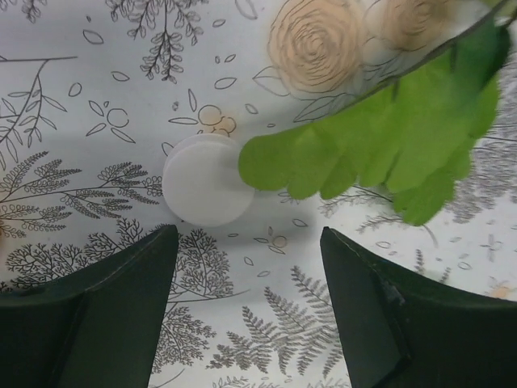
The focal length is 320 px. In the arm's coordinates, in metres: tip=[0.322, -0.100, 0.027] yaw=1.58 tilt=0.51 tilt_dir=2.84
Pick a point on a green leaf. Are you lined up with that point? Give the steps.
Green leaf: at (406, 137)
Spot straight below the gripper: (247, 228)
Gap right in the picture: about 0.049 m
Gap up in the picture: about 0.052 m
Picture right, in the arm's axes = (cos(yaw), sin(yaw)) = (cos(1.58), sin(1.58)) = (-0.009, 1.000)
Picture up, in the arm's axes = (-sin(yaw), cos(yaw)) = (-1.000, -0.009)
Move = gap right * picture right + gap up * picture up = 0.049 * (-0.009, 1.000) + 0.052 * (-1.000, -0.009) = (-0.052, 0.049) m
Target = tip + move = (0.322, -0.100) + (-0.052, 0.049) = (0.270, -0.051) m
Distance to move = sqrt((-0.052)^2 + 0.049^2) = 0.071 m
Lined up (within 0.02 m)? 0.071 >= 0.02, so no
